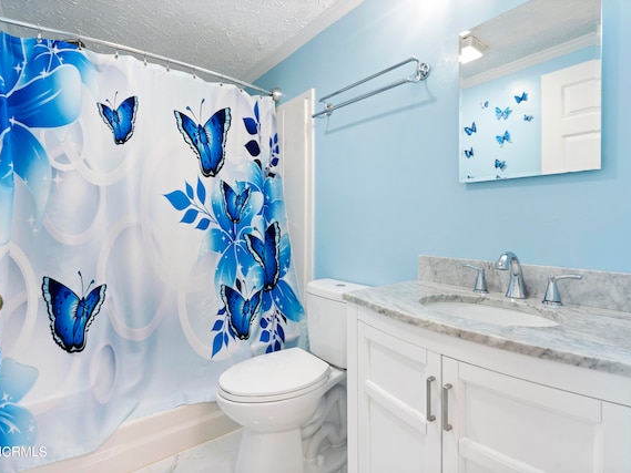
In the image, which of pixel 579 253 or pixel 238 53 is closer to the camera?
pixel 579 253

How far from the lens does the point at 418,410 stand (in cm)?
84

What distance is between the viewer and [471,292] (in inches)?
44.0

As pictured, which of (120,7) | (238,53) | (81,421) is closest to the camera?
(81,421)

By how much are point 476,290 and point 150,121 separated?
1658 millimetres

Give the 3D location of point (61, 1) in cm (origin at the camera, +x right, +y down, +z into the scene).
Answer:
(-127, -117, 153)

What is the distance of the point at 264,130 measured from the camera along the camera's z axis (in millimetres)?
1998

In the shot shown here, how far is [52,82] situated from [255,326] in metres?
1.52

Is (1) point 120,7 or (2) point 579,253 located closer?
(2) point 579,253

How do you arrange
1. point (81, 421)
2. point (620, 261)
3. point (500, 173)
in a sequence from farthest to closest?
point (81, 421), point (500, 173), point (620, 261)

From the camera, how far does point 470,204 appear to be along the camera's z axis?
1.19 m

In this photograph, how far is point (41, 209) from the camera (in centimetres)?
130

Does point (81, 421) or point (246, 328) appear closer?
point (81, 421)

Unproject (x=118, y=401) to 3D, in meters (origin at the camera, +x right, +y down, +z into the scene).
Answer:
(-0.92, 0.77, 1.43)

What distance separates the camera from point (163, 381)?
1565 millimetres

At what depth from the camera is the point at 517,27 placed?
1.06 meters

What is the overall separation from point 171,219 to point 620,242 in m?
1.73

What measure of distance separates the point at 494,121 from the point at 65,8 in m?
2.11

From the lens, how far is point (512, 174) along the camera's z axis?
1.07 meters

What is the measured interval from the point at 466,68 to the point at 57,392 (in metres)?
2.09

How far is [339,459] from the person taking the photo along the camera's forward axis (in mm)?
1501

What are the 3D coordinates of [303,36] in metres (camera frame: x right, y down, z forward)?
(-0.08, -1.19, 1.88)

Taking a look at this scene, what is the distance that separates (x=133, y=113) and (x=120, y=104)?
0.21 feet
